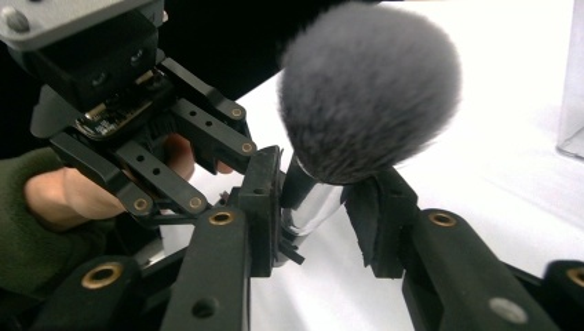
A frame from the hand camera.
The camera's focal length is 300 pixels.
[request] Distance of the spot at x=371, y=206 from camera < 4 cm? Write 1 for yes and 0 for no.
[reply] 0
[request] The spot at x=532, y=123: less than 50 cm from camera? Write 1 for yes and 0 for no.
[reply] 1
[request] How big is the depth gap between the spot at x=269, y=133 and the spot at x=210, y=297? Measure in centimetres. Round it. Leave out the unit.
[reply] 33
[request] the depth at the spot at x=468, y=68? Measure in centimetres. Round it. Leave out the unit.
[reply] 30
